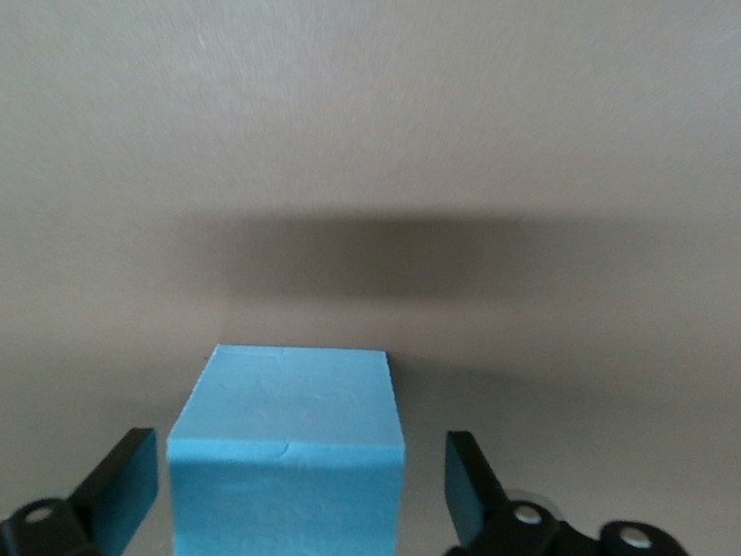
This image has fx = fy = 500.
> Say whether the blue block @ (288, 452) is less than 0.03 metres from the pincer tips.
no
